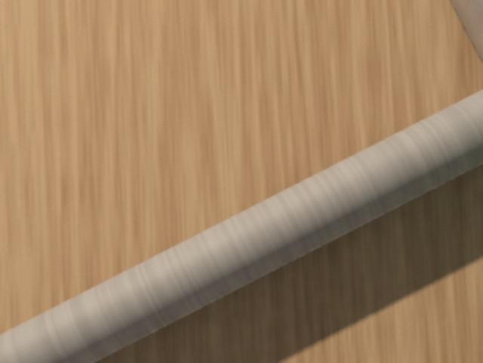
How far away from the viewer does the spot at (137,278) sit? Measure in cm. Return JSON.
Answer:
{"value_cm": 31.7}
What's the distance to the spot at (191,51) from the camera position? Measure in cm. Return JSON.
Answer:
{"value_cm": 34.7}
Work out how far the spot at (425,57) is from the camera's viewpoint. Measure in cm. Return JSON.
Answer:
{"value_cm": 34.8}
